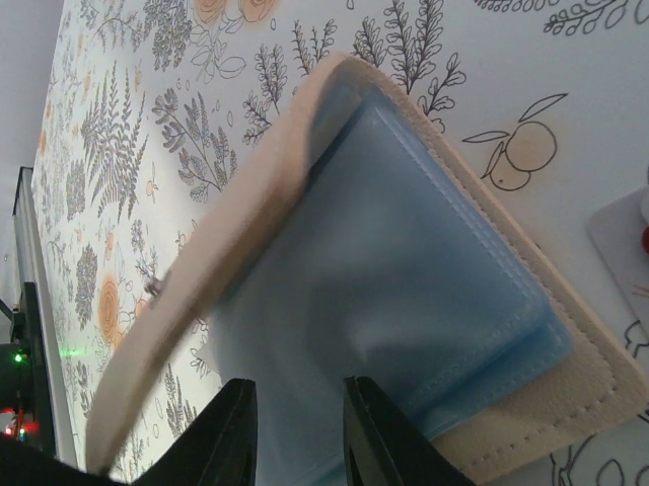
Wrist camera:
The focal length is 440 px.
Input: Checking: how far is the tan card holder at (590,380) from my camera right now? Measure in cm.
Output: roughly 7.2 cm
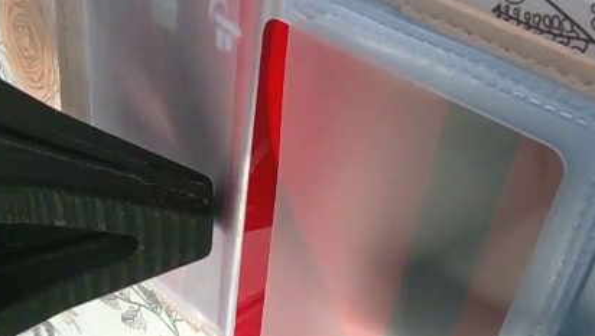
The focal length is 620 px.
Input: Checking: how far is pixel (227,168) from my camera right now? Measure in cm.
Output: roughly 13.1 cm
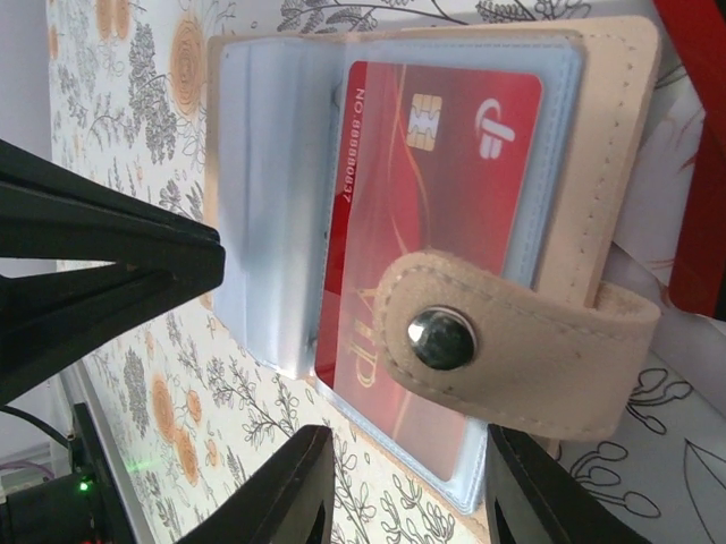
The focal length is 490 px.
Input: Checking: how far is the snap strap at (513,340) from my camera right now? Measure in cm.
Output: roughly 6.2 cm
